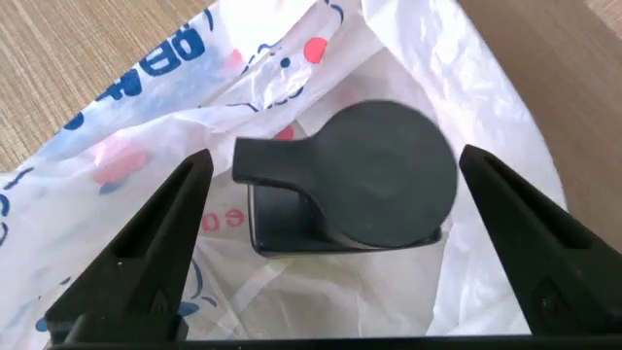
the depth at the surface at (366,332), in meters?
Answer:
0.16 m.
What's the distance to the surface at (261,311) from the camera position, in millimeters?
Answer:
182 mm.
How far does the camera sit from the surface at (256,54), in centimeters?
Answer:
18 cm.
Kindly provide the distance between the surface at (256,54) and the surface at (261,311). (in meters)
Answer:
0.15 m.
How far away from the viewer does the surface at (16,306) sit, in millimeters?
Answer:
142 mm.
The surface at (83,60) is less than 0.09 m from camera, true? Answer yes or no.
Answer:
No.
